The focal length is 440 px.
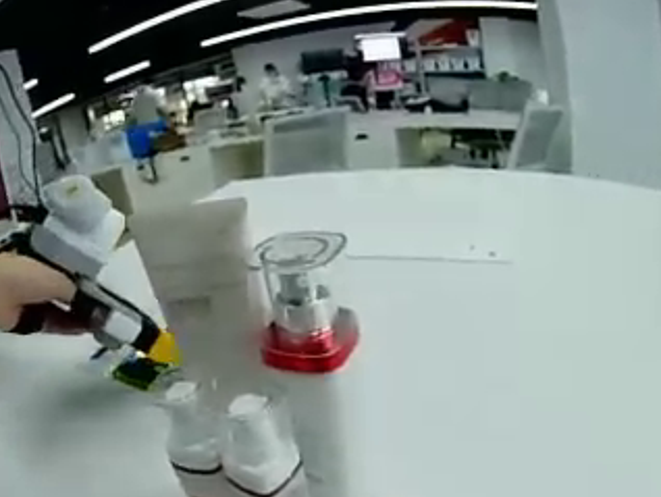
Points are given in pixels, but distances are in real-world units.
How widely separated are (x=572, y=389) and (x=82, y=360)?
0.505m

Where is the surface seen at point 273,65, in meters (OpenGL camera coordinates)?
(-0.652, 2.491, -5.511)

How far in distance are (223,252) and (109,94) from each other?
5.895 m

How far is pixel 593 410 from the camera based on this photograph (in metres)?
0.282

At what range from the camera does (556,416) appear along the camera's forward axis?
28.3 cm

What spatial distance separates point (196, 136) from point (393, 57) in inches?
120.55

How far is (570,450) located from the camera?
25.1cm

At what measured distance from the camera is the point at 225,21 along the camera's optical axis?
17.001 feet

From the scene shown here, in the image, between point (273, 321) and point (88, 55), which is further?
point (88, 55)

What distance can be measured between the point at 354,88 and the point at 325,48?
133.8 cm

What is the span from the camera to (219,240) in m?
0.185

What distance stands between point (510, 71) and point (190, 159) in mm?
4418

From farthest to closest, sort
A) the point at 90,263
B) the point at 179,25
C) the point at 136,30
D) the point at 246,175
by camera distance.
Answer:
1. the point at 179,25
2. the point at 136,30
3. the point at 246,175
4. the point at 90,263

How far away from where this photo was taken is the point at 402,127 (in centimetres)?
251.9

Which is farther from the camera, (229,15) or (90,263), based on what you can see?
(229,15)

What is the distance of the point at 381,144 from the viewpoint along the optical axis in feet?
8.055

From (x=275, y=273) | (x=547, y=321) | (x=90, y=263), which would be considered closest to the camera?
(x=275, y=273)

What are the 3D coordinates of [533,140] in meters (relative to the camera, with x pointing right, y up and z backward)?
(0.898, 0.515, -1.762)

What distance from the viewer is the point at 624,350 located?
346 mm

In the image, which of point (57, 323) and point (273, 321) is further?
point (57, 323)

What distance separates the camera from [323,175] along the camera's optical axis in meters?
1.178

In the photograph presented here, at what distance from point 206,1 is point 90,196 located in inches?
204.60

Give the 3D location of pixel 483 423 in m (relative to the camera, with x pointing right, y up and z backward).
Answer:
(0.116, -0.120, -0.288)
